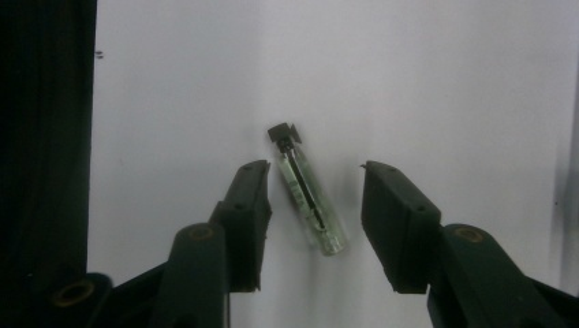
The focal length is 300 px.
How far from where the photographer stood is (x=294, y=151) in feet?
0.377

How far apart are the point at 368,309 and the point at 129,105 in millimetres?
126

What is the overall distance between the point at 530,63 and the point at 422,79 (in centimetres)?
4.4

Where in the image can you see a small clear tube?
[307,190]

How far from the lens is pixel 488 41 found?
116 mm

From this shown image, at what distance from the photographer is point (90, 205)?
0.119 metres

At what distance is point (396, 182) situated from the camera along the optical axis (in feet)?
0.267

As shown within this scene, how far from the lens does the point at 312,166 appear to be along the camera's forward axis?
117 mm

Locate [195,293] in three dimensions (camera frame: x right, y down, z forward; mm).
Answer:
(-16, 22, 51)

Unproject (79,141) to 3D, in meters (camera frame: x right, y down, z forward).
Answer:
(-0.084, -0.009, 0.118)

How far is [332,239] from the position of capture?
4.58 inches

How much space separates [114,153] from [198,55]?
0.052m

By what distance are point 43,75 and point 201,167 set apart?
0.072m

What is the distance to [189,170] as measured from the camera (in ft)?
0.387

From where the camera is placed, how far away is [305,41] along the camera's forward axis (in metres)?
0.116
